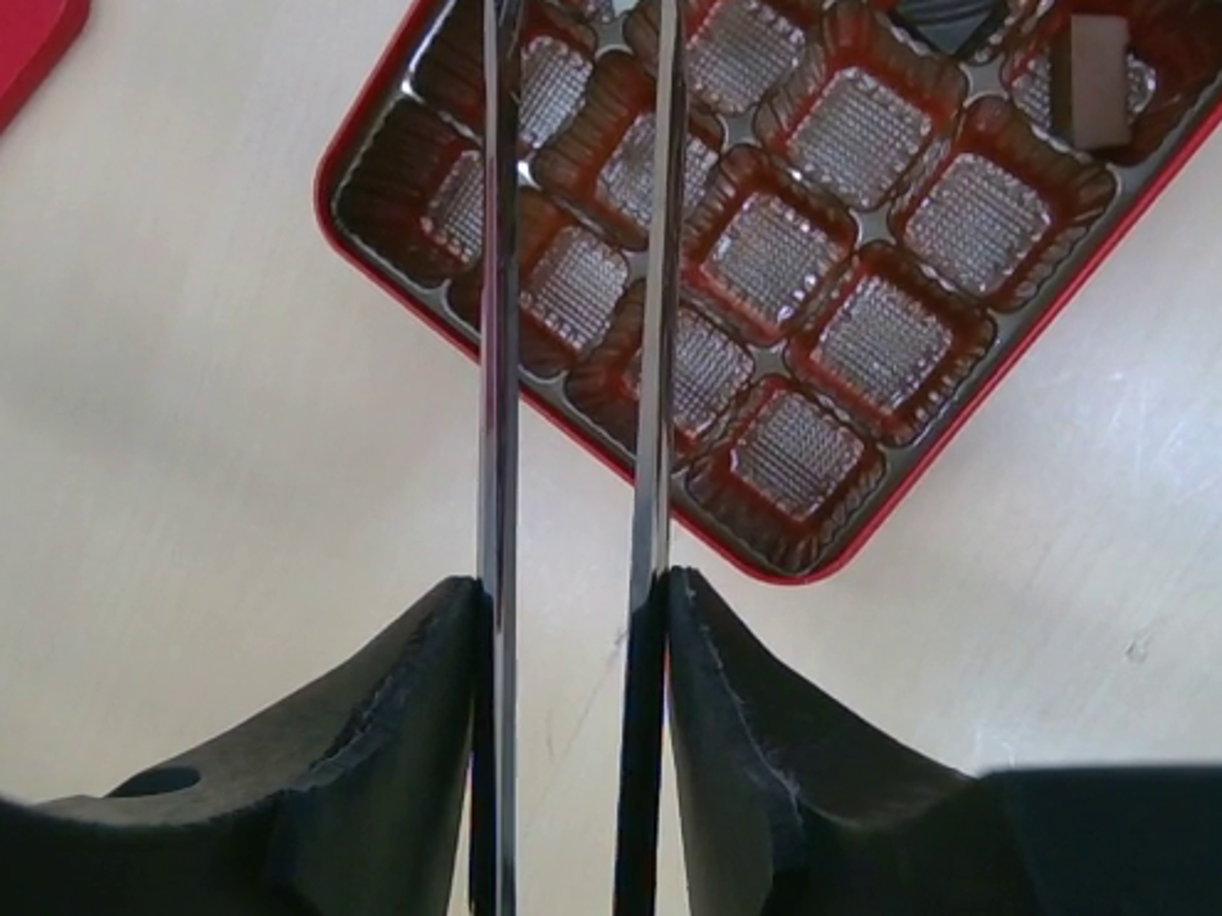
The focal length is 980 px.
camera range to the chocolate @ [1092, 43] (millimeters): 249
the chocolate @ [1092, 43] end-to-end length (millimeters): 34
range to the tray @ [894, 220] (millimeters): 281
